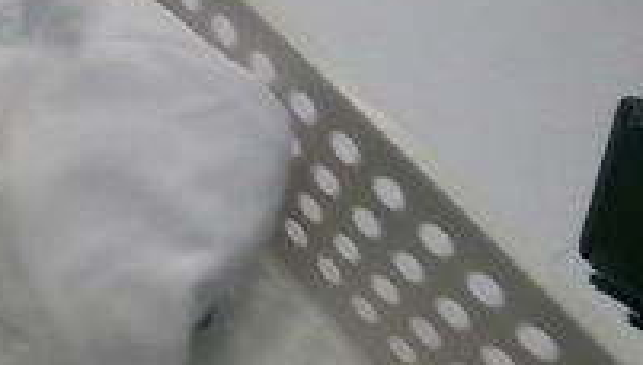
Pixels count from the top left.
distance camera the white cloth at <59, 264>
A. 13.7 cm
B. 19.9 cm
A

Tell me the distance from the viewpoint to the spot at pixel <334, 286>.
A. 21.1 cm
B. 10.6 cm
A

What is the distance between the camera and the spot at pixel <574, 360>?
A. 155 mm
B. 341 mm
A

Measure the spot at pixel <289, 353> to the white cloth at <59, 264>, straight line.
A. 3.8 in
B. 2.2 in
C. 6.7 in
A

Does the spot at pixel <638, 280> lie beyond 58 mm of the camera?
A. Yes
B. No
A

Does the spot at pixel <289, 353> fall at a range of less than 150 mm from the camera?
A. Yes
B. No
B

